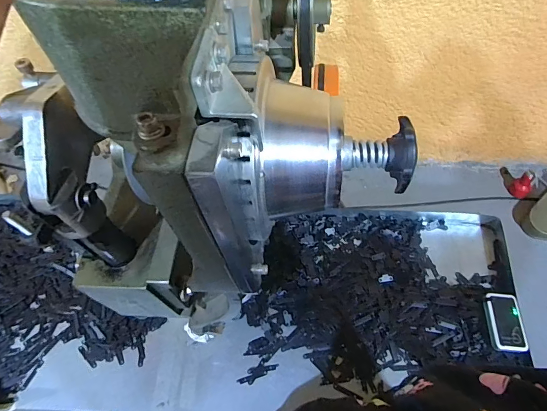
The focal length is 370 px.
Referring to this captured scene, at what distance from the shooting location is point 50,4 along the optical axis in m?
0.156

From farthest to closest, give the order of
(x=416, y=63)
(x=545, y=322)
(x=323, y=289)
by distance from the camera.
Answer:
(x=545, y=322)
(x=416, y=63)
(x=323, y=289)

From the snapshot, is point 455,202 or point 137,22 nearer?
point 137,22

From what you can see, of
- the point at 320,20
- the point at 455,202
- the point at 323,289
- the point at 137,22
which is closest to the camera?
the point at 137,22

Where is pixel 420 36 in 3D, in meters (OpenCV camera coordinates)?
(0.520, -0.595, 1.257)

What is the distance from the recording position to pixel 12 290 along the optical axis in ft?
2.558

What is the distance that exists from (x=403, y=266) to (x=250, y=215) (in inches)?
20.38

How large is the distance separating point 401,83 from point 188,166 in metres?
1.415

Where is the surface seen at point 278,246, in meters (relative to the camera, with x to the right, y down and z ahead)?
(0.012, 0.085, 0.766)

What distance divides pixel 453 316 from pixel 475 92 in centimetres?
115.8

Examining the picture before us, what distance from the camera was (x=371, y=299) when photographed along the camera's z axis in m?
0.689

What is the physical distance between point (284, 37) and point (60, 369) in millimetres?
687

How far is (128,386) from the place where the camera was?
2.198 ft

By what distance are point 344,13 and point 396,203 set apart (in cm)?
93.1

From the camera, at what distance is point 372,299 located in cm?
68.9

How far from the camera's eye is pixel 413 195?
1.802 meters

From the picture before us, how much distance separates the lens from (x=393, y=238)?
743 mm

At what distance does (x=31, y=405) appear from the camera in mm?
668

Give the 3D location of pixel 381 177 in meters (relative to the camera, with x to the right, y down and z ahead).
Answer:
(0.524, -0.136, 1.739)

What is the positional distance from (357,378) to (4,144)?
0.600 meters

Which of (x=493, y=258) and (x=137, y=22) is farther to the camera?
(x=493, y=258)

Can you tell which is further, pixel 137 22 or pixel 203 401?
pixel 203 401

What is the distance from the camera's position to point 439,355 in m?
0.633
